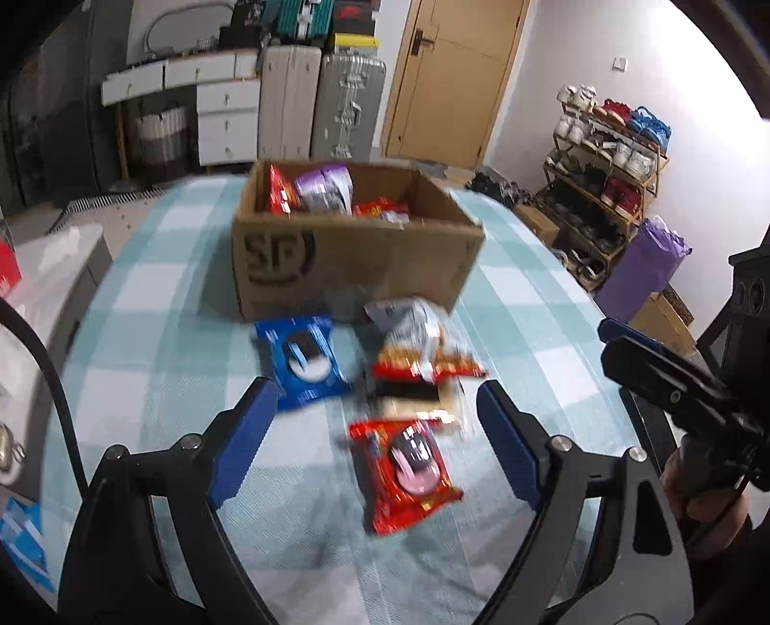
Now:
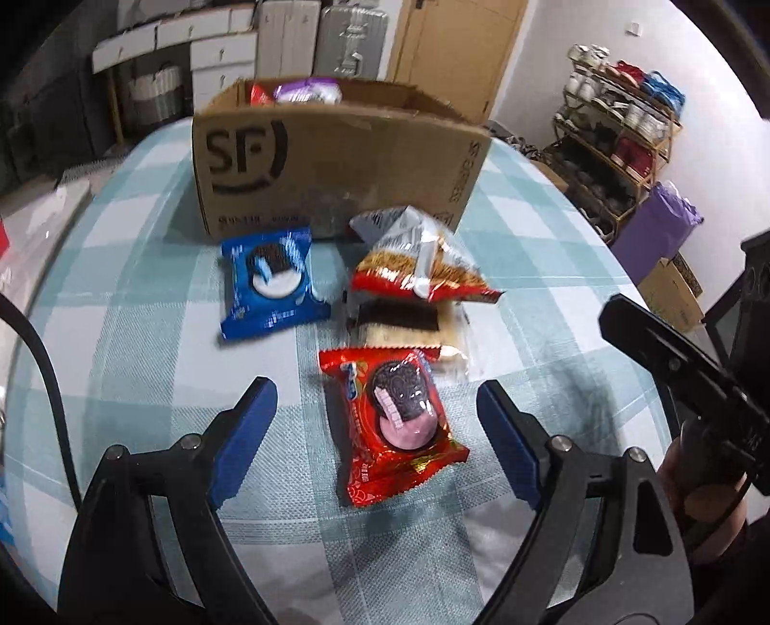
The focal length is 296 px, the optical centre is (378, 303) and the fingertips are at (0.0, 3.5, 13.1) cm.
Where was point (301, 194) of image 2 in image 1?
[324, 288]
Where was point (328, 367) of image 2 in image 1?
[356, 436]
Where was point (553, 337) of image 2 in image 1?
[537, 397]
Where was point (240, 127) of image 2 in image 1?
[274, 234]
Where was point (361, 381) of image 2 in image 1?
[383, 447]
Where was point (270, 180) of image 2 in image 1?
[299, 276]
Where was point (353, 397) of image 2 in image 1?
[376, 458]
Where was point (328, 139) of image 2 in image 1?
[350, 245]
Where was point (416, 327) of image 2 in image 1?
[421, 399]
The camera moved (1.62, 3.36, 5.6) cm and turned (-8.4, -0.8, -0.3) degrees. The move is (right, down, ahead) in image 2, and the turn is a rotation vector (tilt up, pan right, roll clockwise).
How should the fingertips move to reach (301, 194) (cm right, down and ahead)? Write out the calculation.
In image 1: (324, 288)
Lens distortion: too large to triangulate
Depth by eye ≈ 22.9 cm
Right of the camera ≈ -6.4 cm
Down from the camera ≈ -9.1 cm
From the fingertips = (right, down, depth) − fingertips = (-6.4, -9.1, 22.9) − (0.0, 3.5, 13.1) = (-6.4, -12.6, 9.8) cm
Would closing now pinch that exact spot? no
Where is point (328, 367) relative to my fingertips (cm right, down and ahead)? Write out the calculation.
In image 1: (356, 436)
Lens distortion: small
With the camera's turn undone = (356, 436) rotated by (8.4, 0.8, 0.3) degrees = (361, 387)
Parallax in x = 361 − 328 = 33 px
Pixels from centre = 361 − 378 = -17 px
Depth = (focal length × move right − pixels from centre × move ahead) / parallax = (296 × 1.62 − (-17) × 5.6) / 33 = (479.52 − (-95.2)) / 33 = 574.72 / 33 = 17.4 cm
Right of the camera = (x − centre x) × depth / focal length = (328 − 378) × 17.4 / 296 = -2.9 cm
Down from the camera = (y − centre y) × depth / focal length = (367 − 303) × 17.4 / 296 = 3.8 cm
From the fingertips = (right, down, depth) − fingertips = (-2.9, 3.8, 17.4) − (0.0, 3.5, 13.1) = (-2.9, 0.3, 4.3) cm
Would closing now pinch that exact spot? no
